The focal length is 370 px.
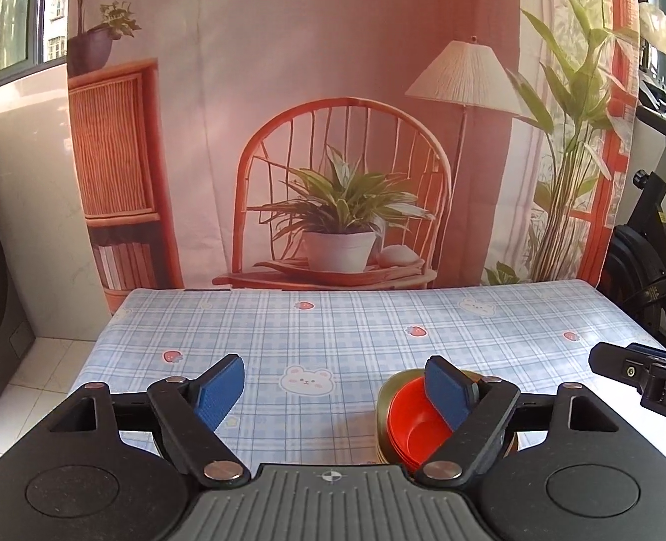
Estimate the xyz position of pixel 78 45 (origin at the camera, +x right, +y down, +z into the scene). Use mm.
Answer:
(-435, -381, 436)

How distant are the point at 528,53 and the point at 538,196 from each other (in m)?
0.29

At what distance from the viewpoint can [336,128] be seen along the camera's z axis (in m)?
0.58

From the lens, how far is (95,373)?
43.3 centimetres

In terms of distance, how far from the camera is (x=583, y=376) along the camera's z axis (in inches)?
16.96

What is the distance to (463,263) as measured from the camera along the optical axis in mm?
743

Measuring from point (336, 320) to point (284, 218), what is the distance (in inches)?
8.37

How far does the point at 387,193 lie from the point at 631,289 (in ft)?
2.40

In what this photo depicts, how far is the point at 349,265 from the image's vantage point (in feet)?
2.33

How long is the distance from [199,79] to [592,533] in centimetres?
63.5

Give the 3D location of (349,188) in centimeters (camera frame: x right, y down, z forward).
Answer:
(2.8, -14.1, 63.5)

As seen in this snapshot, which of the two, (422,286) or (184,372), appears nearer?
(184,372)

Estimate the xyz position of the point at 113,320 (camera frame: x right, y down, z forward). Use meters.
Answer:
(-0.362, 0.084, 0.538)

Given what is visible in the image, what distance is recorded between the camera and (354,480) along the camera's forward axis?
5.7cm

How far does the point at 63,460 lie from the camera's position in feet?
0.17

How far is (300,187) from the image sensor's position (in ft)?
2.05

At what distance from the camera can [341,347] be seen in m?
0.49

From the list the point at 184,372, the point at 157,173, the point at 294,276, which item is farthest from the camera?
the point at 294,276

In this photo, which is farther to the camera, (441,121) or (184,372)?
(441,121)

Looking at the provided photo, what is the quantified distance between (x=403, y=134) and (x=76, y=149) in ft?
1.92

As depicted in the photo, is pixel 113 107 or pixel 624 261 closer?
pixel 113 107

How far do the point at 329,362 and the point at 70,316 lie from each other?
120.6cm

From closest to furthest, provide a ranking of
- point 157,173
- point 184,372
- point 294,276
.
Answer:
point 184,372 → point 157,173 → point 294,276
